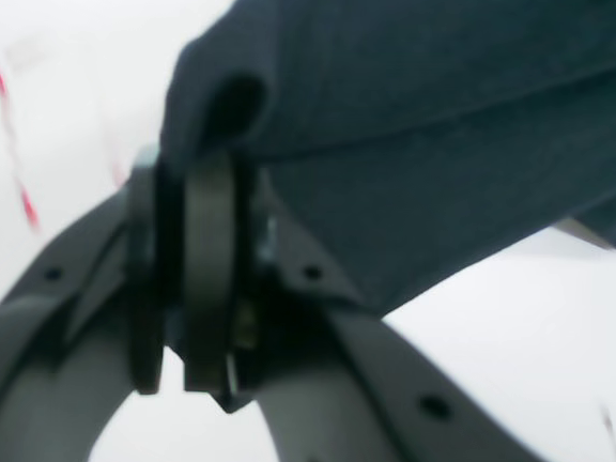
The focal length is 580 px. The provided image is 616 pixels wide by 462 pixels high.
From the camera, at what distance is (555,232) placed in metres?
0.333

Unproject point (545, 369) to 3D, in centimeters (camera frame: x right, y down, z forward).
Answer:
(11.8, 7.0, 32.8)

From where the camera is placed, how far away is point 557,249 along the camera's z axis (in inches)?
13.06

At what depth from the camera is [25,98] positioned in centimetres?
42.2

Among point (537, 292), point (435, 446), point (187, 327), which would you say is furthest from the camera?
point (537, 292)

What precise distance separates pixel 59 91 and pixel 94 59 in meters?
0.038

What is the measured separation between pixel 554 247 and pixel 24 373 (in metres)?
0.312

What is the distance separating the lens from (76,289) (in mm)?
80

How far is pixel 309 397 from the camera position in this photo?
84 millimetres

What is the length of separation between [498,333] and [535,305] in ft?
0.076

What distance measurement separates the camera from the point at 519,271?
33.5 centimetres

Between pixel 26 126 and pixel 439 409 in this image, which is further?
pixel 26 126

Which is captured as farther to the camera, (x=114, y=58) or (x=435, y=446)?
(x=114, y=58)

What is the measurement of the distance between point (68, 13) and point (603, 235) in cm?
38.1

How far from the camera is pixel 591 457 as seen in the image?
1.047 ft

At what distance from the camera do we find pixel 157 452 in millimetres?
368

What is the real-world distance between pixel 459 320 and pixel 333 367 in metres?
0.276

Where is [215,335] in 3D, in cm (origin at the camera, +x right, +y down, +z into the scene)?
(-1.6, 1.7, 9.6)

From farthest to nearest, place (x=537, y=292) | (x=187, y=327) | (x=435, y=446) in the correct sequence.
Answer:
(x=537, y=292)
(x=187, y=327)
(x=435, y=446)

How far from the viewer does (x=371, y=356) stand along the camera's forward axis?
7.3cm

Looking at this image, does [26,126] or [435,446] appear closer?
[435,446]

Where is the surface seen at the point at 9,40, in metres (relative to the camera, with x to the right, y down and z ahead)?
(-0.241, -0.156, 0.432)
